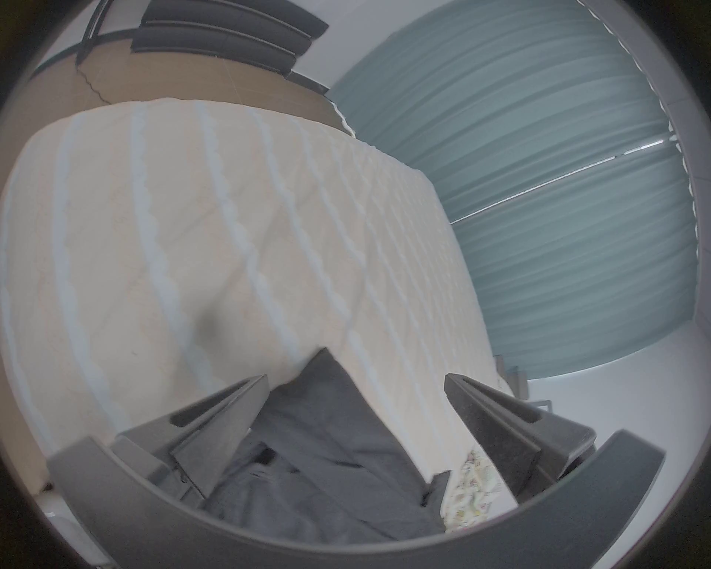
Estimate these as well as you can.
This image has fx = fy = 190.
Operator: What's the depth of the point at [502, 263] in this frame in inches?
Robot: About 49.0 inches from the camera.
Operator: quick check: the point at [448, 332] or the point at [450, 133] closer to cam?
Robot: Going with the point at [448, 332].
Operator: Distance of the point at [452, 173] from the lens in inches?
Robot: Depth: 47.9 inches.
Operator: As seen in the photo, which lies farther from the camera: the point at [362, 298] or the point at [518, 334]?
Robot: I think the point at [518, 334].
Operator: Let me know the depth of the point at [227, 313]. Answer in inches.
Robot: The point at [227, 313] sits about 5.5 inches away.
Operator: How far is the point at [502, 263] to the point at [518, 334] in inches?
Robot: About 27.0 inches.
